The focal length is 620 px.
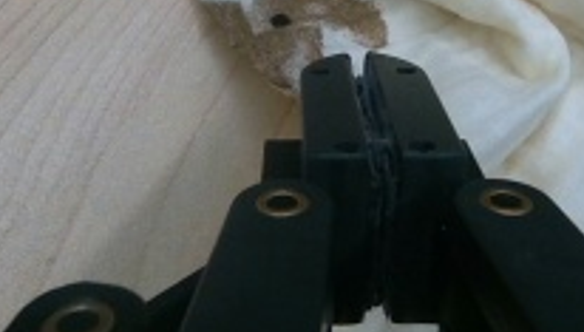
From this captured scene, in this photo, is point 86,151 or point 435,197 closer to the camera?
point 435,197

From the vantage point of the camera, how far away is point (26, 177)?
12.8 centimetres

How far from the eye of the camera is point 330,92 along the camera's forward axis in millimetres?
96

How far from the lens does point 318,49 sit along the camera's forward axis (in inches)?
4.83

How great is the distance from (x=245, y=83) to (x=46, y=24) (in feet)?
0.155

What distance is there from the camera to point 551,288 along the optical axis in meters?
0.061

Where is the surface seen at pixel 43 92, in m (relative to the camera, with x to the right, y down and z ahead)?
(-0.054, -0.016, 0.134)

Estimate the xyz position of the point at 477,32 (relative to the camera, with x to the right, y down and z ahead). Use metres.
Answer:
(0.042, -0.030, 0.134)

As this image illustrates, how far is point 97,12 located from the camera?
142 mm

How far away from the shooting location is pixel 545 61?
0.124 metres

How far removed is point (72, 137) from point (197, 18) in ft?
0.131

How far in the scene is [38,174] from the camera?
0.128m

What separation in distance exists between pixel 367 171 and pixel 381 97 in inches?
0.75

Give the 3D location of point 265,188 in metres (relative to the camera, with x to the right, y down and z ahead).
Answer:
(-0.003, 0.003, 0.078)

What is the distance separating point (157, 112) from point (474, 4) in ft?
0.238

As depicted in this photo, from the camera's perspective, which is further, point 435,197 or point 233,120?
point 233,120

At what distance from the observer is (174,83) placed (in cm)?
13.8

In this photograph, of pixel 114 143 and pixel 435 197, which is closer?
pixel 435 197

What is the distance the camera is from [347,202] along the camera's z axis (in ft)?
0.266

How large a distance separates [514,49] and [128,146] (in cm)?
8.5

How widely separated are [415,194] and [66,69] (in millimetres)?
90
